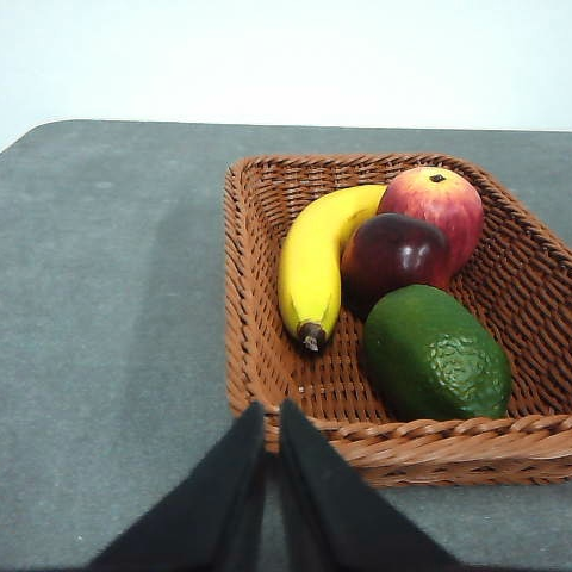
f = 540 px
Q: In the direction the fingers point, how far is the avocado ahead of the jaws? Reply in plain English.
A: Along the gripper's pointing direction, the avocado lies ahead of the fingertips by 10.0 centimetres.
Q: is the brown wicker basket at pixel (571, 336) more right than the gripper fingers
Return a boolean.
A: True
Q: is it lined up with the avocado within 4.9 centimetres or not
Return a boolean.
A: False
Q: If we only count the gripper's forward direction, how far is the yellow banana from the fingertips? Reply in plain English.
A: Projected onto the approach axis, the distance from the fingertips to the yellow banana comes to 23.0 centimetres.
Q: Determine the left-right offset of the yellow banana from the fingertips. Reply in plain English.
A: With respect to the gripper tips, the lateral displacement of the yellow banana is 2.9 centimetres to the right.
